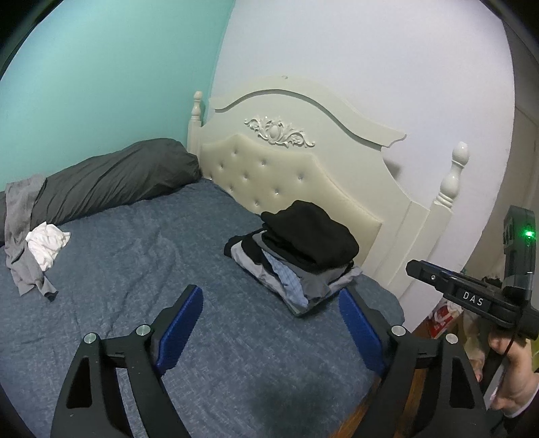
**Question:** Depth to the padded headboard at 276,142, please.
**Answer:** Approximately 79.9 cm

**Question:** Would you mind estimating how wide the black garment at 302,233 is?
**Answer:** Approximately 23.4 cm

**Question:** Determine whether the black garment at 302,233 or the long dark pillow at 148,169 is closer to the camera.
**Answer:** The black garment

